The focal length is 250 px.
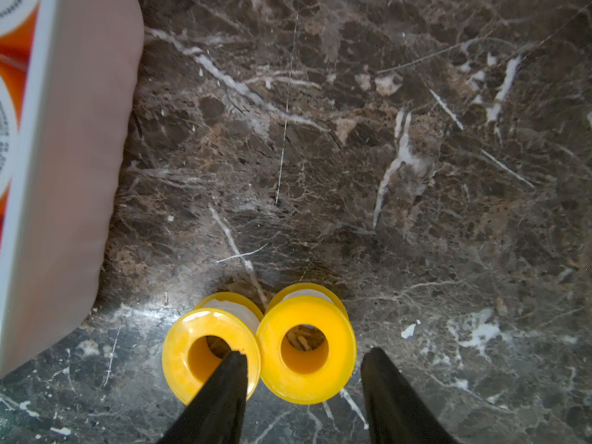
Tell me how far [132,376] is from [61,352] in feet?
0.169

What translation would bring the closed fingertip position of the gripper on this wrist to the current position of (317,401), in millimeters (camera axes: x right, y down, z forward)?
(8, 45, 46)

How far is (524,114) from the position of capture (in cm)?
14.8

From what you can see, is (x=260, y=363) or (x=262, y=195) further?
(x=262, y=195)

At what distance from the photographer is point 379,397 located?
7.7 cm

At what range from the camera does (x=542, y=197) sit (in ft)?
0.494

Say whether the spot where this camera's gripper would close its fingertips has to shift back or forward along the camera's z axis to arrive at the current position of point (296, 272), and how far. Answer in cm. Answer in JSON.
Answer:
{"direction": "forward", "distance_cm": 6.9}

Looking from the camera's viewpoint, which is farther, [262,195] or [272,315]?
[262,195]

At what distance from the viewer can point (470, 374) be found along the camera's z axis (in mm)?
161

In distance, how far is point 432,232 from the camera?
0.156 m

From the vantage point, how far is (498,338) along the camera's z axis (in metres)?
0.158

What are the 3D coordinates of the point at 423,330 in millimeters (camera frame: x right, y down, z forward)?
(84, 66, 161)

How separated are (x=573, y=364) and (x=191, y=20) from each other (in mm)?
320

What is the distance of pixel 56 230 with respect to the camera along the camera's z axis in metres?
0.119

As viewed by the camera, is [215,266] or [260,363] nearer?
[260,363]

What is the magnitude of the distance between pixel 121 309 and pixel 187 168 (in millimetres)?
100

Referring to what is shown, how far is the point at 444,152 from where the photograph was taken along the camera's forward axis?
0.153 meters

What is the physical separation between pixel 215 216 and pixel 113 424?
156mm

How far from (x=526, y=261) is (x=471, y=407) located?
9.7 centimetres

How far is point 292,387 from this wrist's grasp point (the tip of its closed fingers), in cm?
6.0

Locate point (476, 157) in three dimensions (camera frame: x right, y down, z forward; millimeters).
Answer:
(113, -38, 152)

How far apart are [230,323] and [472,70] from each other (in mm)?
202

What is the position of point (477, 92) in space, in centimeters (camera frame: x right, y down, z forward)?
(11.3, -7.5, 14.9)

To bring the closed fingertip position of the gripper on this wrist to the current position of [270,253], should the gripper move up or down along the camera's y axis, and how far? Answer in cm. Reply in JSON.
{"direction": "up", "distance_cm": 3.1}

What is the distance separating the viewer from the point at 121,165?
166 mm
